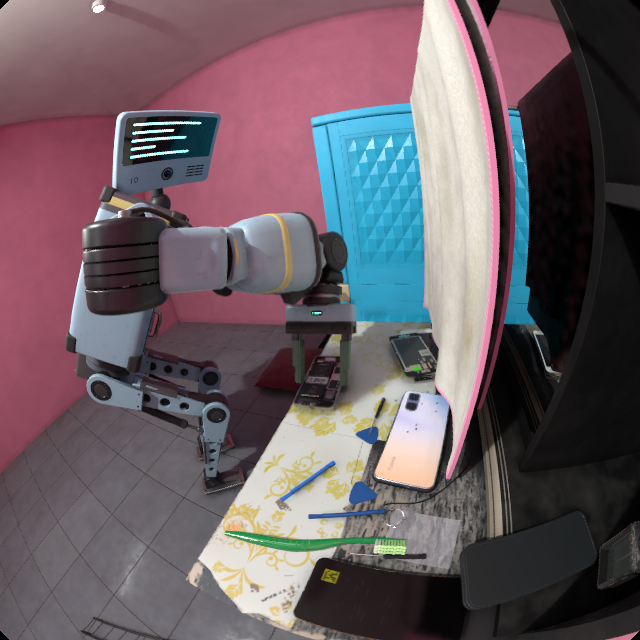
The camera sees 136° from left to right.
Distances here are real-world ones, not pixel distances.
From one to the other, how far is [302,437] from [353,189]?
0.798 meters

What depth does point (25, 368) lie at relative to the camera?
113.5 cm

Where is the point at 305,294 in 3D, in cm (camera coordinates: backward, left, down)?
(-43.4, 2.3, -4.1)

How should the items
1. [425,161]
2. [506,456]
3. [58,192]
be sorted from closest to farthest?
[506,456]
[425,161]
[58,192]

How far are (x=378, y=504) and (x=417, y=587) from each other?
110 millimetres

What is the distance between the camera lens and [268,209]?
6.225 feet

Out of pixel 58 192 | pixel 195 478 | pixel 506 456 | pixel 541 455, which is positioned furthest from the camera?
pixel 58 192

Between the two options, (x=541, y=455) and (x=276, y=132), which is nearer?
(x=541, y=455)

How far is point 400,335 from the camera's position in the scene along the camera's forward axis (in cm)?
53.8

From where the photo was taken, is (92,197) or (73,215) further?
(92,197)

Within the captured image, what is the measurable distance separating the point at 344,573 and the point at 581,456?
11.64 inches

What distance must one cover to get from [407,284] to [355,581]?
902mm

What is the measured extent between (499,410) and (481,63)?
403mm

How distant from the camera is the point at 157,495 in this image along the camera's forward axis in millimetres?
893

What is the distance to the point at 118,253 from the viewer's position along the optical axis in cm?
18.5

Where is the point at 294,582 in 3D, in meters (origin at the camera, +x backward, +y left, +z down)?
(-0.171, 0.025, 0.254)

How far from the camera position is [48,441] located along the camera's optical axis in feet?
3.655

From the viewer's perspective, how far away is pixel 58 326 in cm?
145.3

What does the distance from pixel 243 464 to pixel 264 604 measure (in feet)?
3.427

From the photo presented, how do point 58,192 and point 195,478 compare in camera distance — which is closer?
point 195,478

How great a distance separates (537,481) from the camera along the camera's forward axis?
0.646 feet

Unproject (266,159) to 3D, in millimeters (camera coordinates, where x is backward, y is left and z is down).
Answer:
(-1713, 394, -1182)

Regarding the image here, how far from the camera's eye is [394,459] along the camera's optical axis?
288mm
